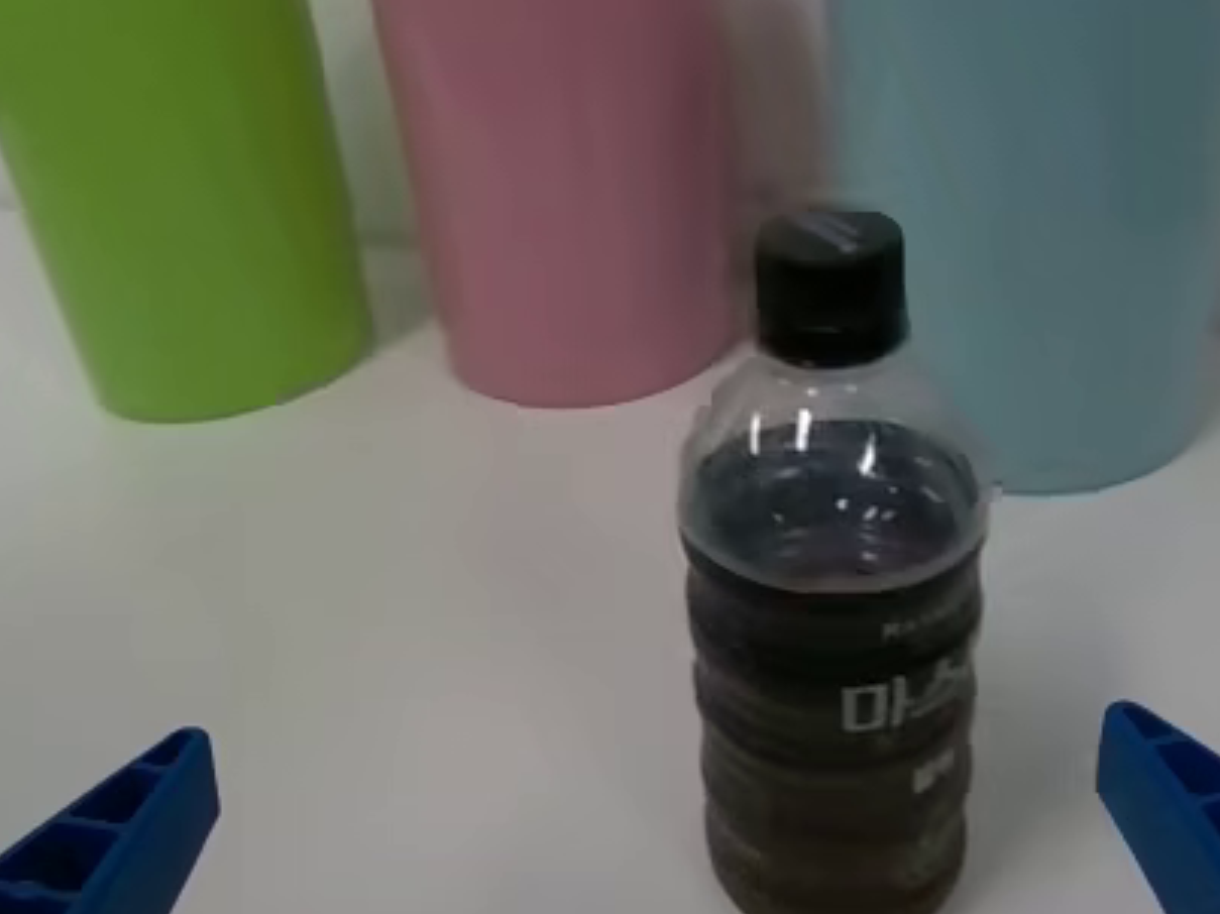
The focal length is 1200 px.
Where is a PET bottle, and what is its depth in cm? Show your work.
Position in the image: (834, 603)
Edges: (685, 582), (979, 582)
Apparent size = 979 - 685 = 294 px
Real size ~ 6.2 cm
Distance from the camera = focal length * real size / apparent size = 1200 * 6.2 / 294 = 25.3 cm
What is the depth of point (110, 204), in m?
0.521
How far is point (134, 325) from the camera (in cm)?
55.1
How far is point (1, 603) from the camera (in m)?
0.458
